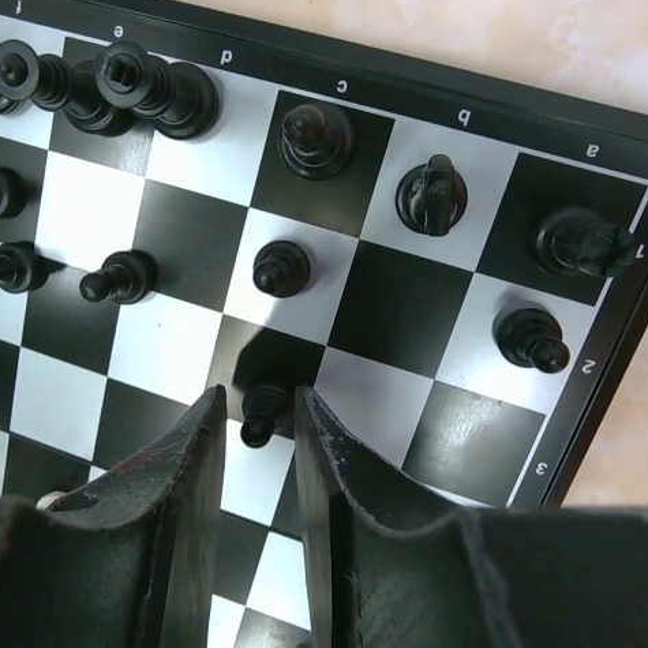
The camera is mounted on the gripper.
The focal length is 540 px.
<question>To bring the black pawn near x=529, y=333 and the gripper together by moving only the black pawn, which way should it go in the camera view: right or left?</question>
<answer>Left.</answer>
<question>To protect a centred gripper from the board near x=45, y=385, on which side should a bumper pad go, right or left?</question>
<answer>Left.</answer>
